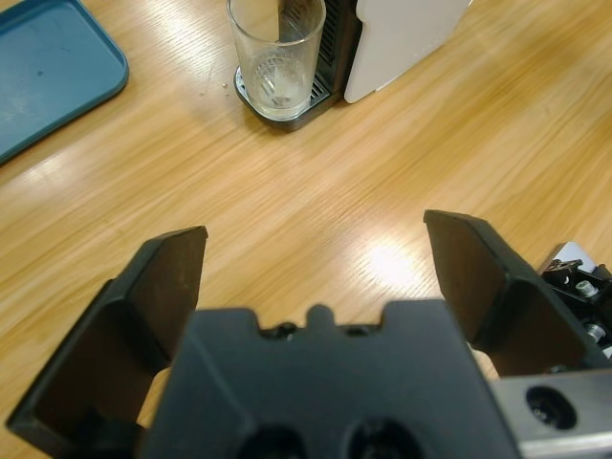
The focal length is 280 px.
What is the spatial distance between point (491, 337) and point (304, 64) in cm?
23.6

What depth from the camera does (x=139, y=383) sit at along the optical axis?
8.0 cm

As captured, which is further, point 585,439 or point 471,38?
point 471,38

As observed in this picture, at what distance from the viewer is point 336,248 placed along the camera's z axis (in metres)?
0.287

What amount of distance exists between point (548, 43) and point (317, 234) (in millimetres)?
443

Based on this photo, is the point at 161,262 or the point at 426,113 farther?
the point at 426,113

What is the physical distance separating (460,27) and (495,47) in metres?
0.055

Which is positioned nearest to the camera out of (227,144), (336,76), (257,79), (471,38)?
(257,79)

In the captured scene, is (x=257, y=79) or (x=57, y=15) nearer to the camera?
(x=257, y=79)

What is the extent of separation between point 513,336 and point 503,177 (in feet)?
1.050

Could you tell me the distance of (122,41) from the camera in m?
0.308

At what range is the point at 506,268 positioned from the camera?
2.95 inches

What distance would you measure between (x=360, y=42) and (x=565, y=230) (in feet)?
1.006

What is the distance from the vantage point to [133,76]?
300 mm

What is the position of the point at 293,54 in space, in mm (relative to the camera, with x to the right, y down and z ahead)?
(-15, -146, 215)

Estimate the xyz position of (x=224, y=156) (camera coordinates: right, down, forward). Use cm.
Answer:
(-9.2, -9.5, 29.4)

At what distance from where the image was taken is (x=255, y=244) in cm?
27.9

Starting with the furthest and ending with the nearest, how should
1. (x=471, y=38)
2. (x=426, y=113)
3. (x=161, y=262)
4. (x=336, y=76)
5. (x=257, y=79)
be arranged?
(x=471, y=38) → (x=426, y=113) → (x=336, y=76) → (x=257, y=79) → (x=161, y=262)

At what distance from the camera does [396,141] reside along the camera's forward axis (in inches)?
12.71

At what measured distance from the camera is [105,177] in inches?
10.80

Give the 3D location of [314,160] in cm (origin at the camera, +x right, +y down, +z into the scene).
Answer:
(0.2, -9.5, 30.6)

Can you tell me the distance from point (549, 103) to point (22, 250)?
0.613 metres

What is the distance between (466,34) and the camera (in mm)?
371
